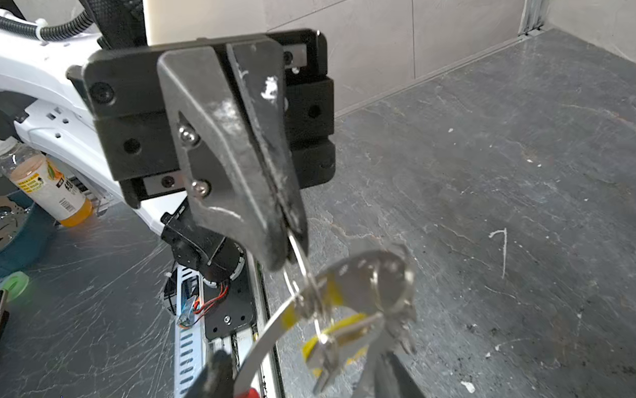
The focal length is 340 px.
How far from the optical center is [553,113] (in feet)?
1.871

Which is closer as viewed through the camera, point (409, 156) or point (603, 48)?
point (409, 156)

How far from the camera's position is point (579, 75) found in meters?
0.608

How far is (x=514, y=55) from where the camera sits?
2.255ft

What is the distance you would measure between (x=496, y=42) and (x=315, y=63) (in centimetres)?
82.2

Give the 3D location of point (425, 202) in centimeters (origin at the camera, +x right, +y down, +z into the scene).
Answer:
(16.1, 0.3, 52.2)

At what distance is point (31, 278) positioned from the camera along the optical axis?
0.617 meters

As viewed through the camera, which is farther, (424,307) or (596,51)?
(596,51)

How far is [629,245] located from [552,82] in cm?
32.1

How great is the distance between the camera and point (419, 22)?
705 mm

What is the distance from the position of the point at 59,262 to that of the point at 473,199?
28.59 inches

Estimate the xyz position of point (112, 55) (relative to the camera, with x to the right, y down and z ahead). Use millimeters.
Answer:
(-73, -48, 114)

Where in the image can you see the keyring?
[260,352]

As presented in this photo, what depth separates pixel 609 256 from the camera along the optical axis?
41.7cm

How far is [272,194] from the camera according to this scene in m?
0.086

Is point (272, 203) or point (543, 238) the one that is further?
point (543, 238)

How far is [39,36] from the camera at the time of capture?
0.912 feet

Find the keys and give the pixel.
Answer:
[366,278]

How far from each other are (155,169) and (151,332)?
0.433 meters
